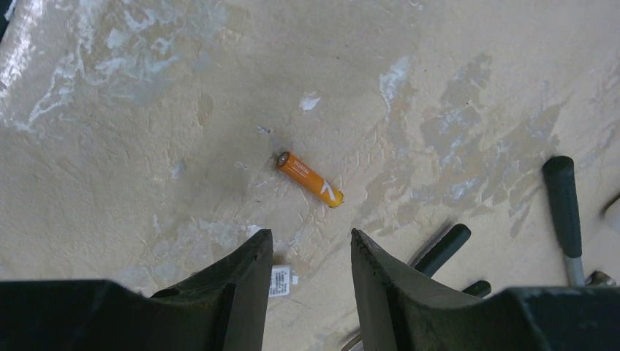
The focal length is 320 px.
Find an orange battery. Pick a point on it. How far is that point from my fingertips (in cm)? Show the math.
Where the fingertips would meet: pixel (311, 236), depth ≈ 14.8 cm
Orange battery: pixel (289, 164), depth ≈ 15.8 cm
Ahead = object depth - fingertip depth = 15.8 - 14.8 = 1.0 cm
Right of the fingertips ≈ -1.1 cm
Down from the fingertips ≈ -3.4 cm
Straight-line distance = sqrt(ahead^2 + right^2 + down^2) = sqrt(1.0^2 + (-1.1)^2 + (-3.4)^2) = 3.7 cm
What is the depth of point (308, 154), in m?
0.17
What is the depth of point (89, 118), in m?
0.13
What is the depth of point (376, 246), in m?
0.12
